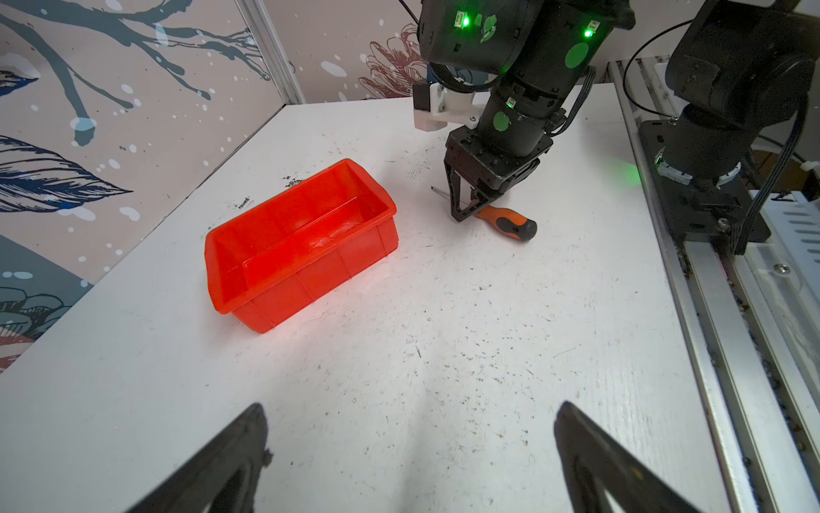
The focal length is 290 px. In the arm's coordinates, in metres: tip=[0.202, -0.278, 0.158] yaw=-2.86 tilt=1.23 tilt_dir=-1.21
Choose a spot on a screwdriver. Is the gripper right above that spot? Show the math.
Screwdriver: pixel (508, 221)
Spot straight below the gripper: (451, 479)
Error right in the picture: about 0.084 m
Error up in the picture: about 0.205 m
Picture right, in the arm's axes = (cos(yaw), sin(yaw)) = (cos(-2.86), sin(-2.86)) = (-0.961, -0.278)
Picture up, in the arm's axes = (-sin(yaw), cos(yaw)) = (0.278, -0.961)
Move = error right * picture right + error up * picture up = 0.084 * (-0.961, -0.278) + 0.205 * (0.278, -0.961) = (-0.024, -0.220) m
Target = tip + move = (0.202, -0.278) + (-0.024, -0.220) = (0.178, -0.498) m
Length of the move = sqrt((-0.024)^2 + (-0.220)^2) = 0.221 m
Lined up (within 0.02 m)? 0.221 >= 0.02, so no
